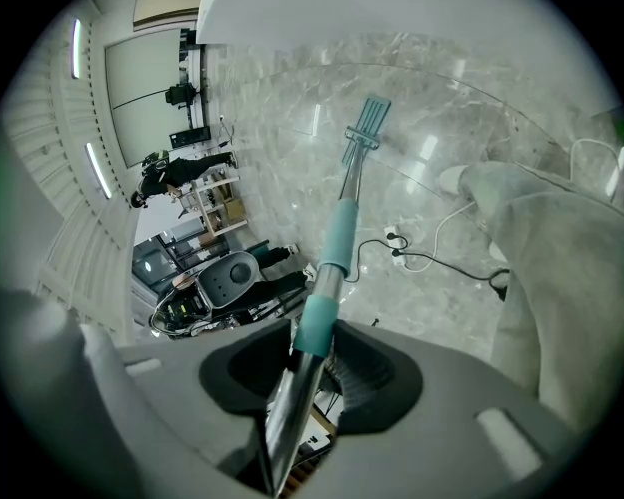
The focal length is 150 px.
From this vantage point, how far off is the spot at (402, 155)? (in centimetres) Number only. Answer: 47.0
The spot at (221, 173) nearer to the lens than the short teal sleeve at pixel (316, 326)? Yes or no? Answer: no
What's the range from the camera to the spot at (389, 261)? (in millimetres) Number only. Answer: 736
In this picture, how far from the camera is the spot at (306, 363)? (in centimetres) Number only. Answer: 7.7
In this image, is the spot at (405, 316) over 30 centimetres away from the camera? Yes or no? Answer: yes
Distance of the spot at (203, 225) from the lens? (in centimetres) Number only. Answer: 514.7
